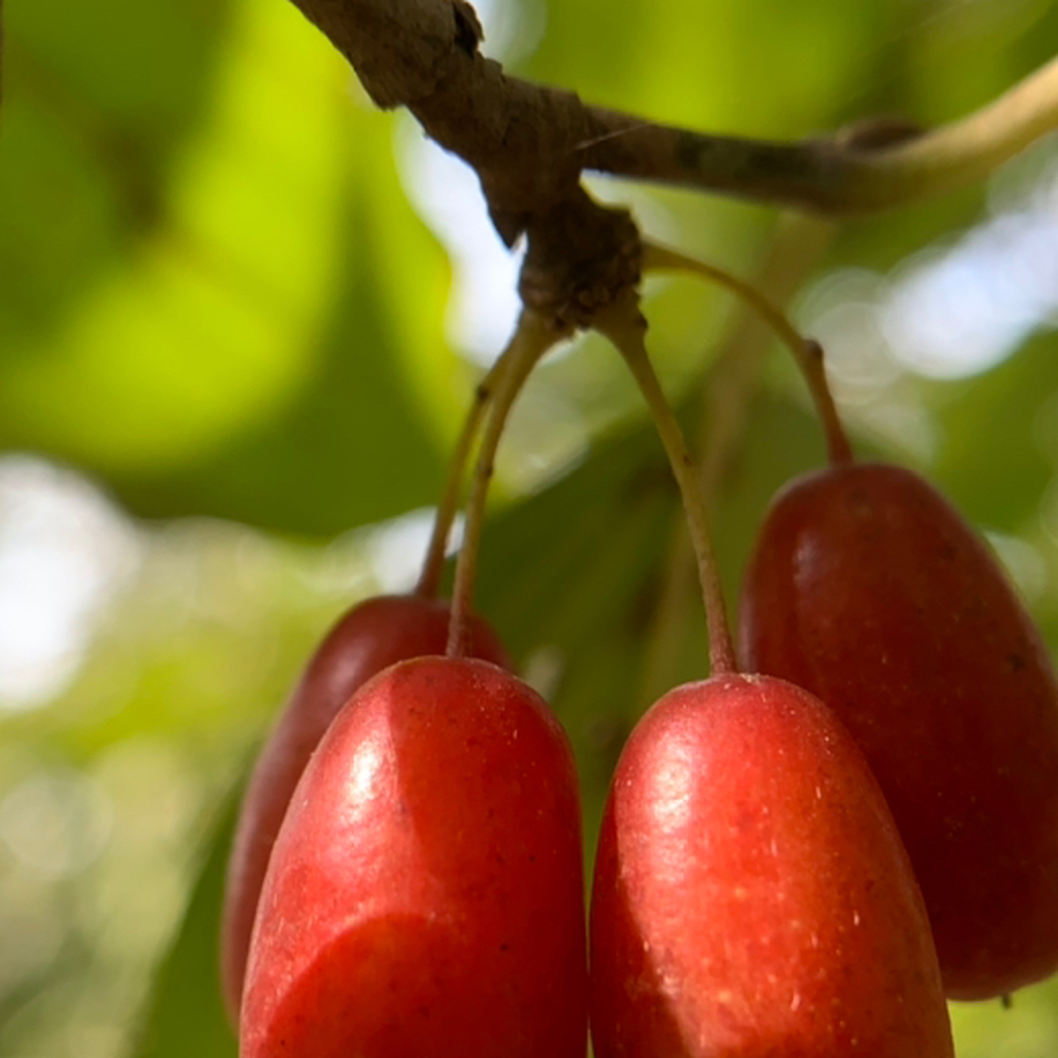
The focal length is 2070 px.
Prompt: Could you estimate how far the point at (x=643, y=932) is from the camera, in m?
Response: 0.050

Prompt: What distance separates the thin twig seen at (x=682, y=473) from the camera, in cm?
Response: 6.2

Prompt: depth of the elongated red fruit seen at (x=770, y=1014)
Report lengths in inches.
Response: 1.9

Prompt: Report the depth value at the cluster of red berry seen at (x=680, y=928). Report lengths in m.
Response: 0.049

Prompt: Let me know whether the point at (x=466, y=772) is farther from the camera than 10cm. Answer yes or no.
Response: No.

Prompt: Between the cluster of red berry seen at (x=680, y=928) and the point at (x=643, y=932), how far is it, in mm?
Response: 1

